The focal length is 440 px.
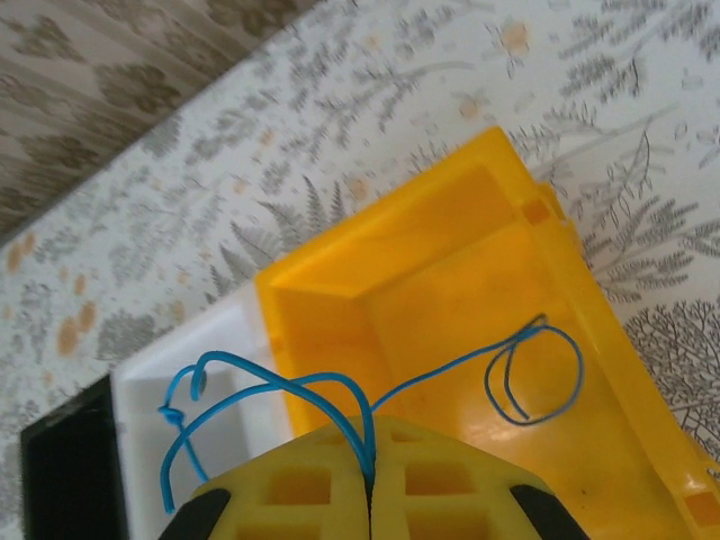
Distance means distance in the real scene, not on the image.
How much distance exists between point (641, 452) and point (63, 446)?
1.159ft

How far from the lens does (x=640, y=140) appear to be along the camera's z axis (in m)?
0.19

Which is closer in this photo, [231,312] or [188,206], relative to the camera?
[231,312]

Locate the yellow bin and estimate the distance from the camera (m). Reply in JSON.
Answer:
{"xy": [450, 281], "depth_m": 0.226}

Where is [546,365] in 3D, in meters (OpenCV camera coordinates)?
(0.083, 0.043, 0.198)

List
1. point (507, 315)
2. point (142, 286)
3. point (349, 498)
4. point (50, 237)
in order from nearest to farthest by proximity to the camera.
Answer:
1. point (349, 498)
2. point (507, 315)
3. point (142, 286)
4. point (50, 237)

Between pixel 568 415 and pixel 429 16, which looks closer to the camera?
pixel 568 415

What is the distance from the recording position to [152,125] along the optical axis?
438mm

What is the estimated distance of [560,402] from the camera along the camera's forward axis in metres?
0.19

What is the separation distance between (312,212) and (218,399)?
0.449 feet

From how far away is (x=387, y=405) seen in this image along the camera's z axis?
0.22m

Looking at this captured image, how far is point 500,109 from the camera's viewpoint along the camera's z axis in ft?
0.75

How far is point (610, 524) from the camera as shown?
0.585 feet

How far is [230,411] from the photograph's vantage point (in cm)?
28.9

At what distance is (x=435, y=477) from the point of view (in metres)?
0.07

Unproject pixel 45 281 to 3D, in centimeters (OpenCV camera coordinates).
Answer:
(-35.3, 1.3, 48.2)

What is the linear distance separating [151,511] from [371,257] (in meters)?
0.17

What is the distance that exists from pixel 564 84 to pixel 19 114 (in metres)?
0.45
